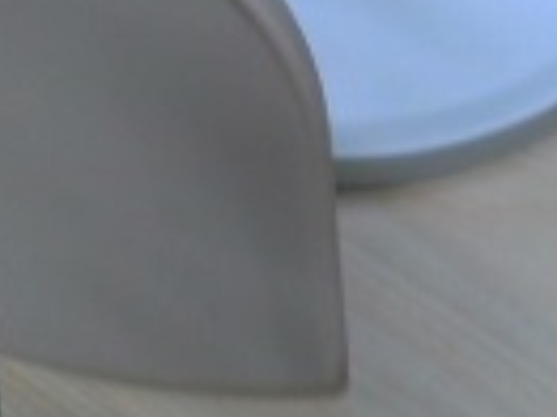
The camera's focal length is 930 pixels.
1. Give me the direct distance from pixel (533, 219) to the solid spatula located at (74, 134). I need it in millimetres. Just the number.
122
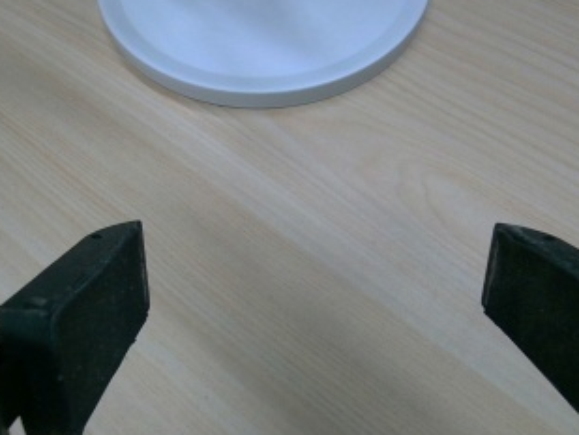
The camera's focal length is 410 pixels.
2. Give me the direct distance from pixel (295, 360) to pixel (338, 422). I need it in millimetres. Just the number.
29
